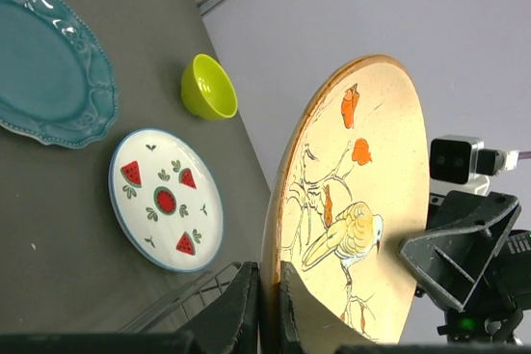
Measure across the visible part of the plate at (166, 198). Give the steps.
Real size ≈ 20.5 cm
Edge pixels: (132, 133), (200, 268)
Size in pixels = √((200 - 132)² + (268 - 133)²) = 151 px
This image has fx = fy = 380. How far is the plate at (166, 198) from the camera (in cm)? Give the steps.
Distance = focal length · real size / size in pixels = 380 · 20.5 / 151 = 51.6 cm
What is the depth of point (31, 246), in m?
0.360
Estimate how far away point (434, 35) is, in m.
0.649
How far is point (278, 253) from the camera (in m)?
0.118
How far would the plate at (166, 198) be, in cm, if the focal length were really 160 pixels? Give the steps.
Distance = focal length · real size / size in pixels = 160 · 20.5 / 151 = 21.7 cm
